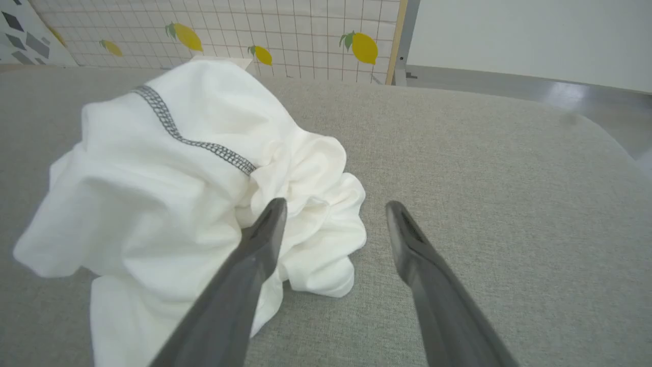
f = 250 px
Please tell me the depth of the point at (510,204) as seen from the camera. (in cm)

about 22.5 cm

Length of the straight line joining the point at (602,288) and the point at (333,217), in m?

about 0.216 m

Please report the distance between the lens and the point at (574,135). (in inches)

about 11.7 in

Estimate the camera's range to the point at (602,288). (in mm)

about 182 mm

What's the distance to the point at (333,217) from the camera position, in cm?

about 18.5 cm

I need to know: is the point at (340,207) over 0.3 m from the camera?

no

